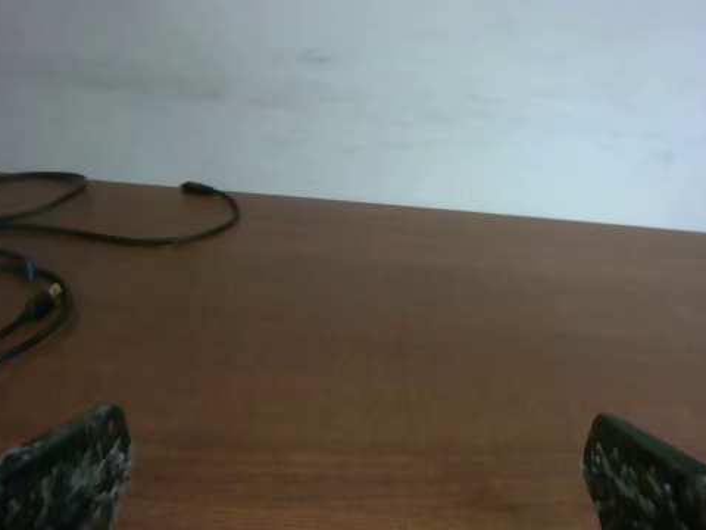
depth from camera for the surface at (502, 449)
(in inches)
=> 12.0 inches
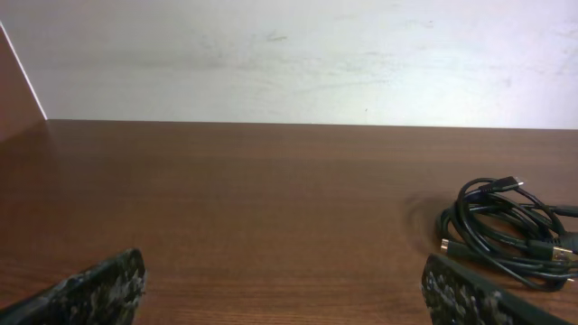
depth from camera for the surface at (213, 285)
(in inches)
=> 11.2 inches
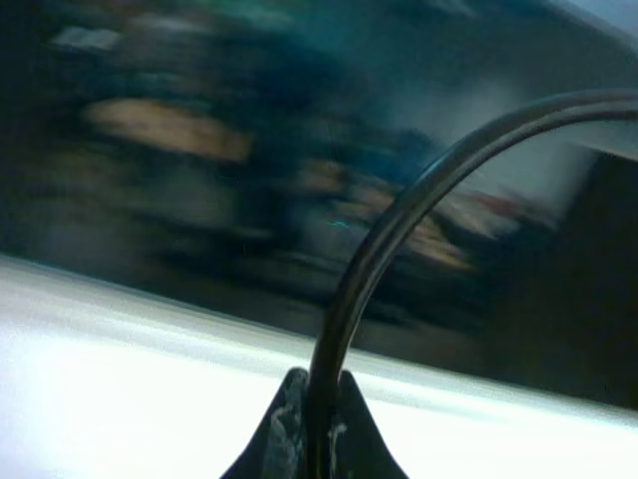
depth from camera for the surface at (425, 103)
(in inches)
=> 18.6 inches
